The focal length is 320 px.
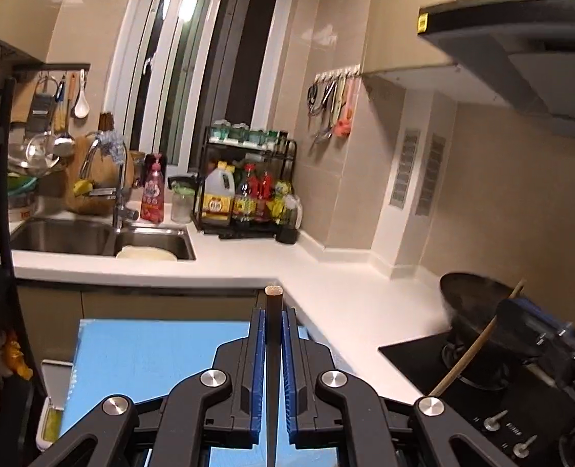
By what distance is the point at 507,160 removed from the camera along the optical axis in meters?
0.832

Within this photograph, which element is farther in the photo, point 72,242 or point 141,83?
point 141,83

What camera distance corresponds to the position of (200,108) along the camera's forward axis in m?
1.351

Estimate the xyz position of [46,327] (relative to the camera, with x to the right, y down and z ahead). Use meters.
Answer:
(-0.728, 0.286, 0.720)

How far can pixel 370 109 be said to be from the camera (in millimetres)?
1043

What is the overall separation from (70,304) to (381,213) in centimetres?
113.0

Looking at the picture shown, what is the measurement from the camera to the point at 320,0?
1254 mm

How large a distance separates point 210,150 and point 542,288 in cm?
131.5

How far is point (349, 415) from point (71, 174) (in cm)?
135.2

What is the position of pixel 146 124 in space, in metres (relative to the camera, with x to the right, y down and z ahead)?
(-0.641, -0.502, 1.283)

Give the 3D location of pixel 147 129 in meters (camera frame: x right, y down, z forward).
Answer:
(-0.639, -0.479, 1.290)

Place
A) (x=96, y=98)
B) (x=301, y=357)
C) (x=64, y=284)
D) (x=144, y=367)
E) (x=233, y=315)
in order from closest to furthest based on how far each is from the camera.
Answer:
(x=301, y=357), (x=144, y=367), (x=64, y=284), (x=233, y=315), (x=96, y=98)

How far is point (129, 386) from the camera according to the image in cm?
47.7

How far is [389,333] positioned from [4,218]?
1045 mm

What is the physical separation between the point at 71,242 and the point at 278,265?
82.3cm

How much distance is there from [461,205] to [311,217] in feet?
1.925

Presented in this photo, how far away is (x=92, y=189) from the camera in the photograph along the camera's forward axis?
39.08 inches

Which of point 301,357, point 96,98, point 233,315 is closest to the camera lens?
point 301,357

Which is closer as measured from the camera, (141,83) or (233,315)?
(233,315)

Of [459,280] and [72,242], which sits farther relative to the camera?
[72,242]

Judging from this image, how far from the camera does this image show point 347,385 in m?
0.075

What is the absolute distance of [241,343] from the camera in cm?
9.9

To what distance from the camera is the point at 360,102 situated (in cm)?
102.1
